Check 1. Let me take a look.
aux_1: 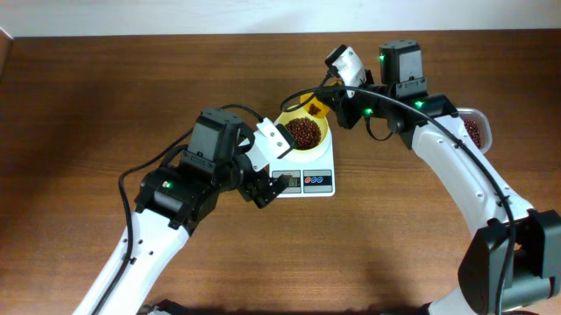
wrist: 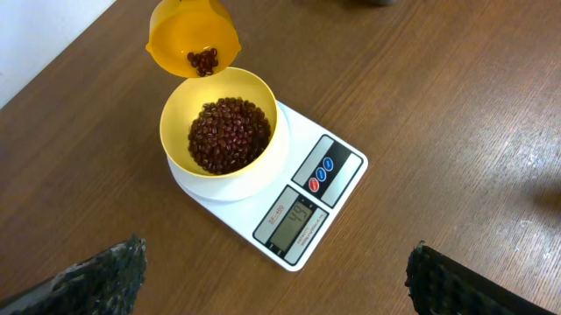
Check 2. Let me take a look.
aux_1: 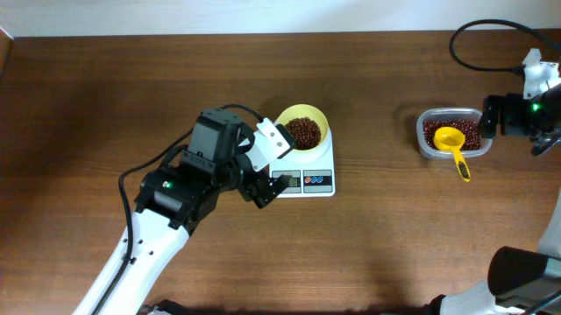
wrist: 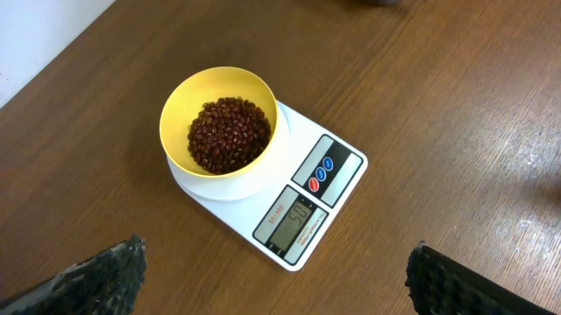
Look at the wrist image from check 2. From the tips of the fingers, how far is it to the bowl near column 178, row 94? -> 25.0 cm
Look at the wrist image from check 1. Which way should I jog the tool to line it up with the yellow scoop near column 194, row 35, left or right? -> left
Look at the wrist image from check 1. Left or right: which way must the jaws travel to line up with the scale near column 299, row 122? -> right
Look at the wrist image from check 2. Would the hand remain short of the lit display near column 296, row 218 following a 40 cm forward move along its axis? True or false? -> false
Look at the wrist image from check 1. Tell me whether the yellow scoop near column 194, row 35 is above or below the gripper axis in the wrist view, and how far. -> up by 6.2 cm
